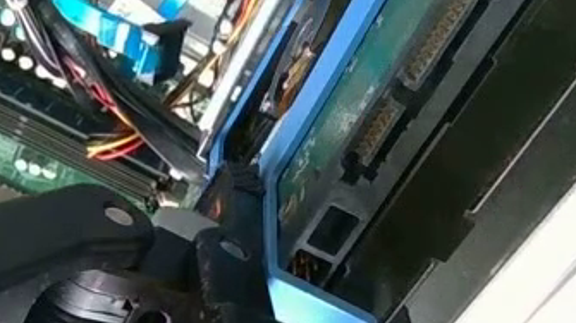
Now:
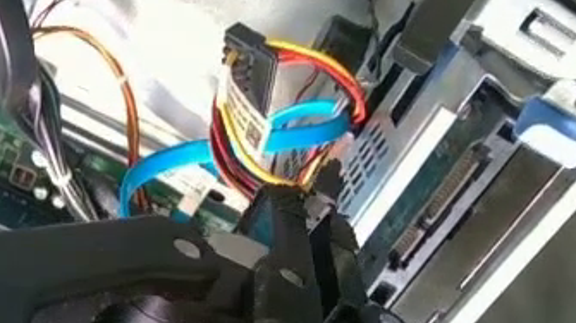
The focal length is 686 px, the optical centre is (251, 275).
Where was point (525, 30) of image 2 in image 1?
out of view
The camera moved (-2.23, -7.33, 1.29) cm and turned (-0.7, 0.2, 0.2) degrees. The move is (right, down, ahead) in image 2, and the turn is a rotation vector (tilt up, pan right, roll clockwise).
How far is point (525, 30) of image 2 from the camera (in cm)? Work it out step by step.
In image 1: out of view, so can't triangulate
Estimated depth ≈ 13.7 cm
